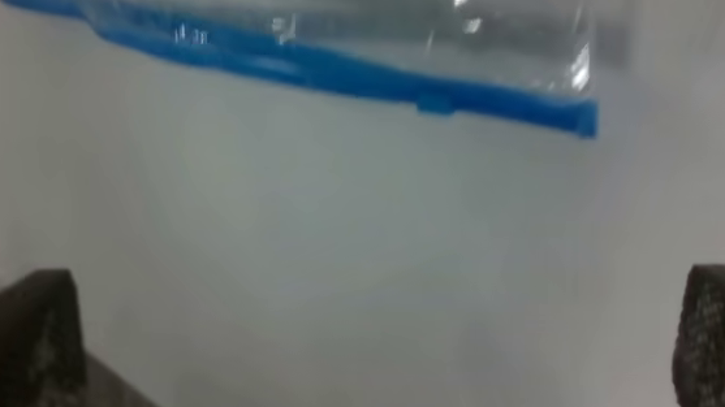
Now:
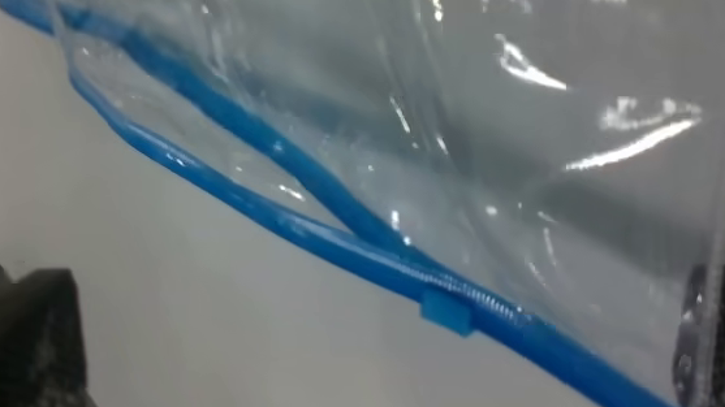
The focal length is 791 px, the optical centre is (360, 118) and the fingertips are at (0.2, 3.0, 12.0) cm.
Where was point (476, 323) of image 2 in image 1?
[455, 104]
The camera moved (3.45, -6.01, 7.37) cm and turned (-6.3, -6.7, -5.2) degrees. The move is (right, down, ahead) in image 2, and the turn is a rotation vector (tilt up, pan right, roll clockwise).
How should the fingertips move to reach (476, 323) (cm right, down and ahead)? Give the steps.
Same point in image 1: (455, 104)
Lens distortion: small
Corrected for the turn = (455, 104) rotated by (6.3, 6.7, 5.2) degrees = (557, 28)
Parallax in y = 28 - 323 = -295 px
Pixels from centre = 28 - 118 = -90 px
Depth = (focal length * move down - pixels from centre * move ahead) / parallax = (791 * (-6.01) - (-90) * 7.37) / (-295) = (-4753.91 - (-663.3)) / (-295) = -4090.61 / (-295) = 13.9 cm
Right of the camera = (x - centre x) * depth / focal length = (476 - 360) * 13.9 / 791 = 2.0 cm
Down from the camera = (y - centre y) * depth / focal length = (323 - 118) * 13.9 / 791 = 3.6 cm
Offset = (right, down, depth) - fingertips = (2.0, 3.6, 13.9) - (0.2, 3.0, 12.0) = (1.8, 0.6, 1.9) cm
Between the fingers? maybe
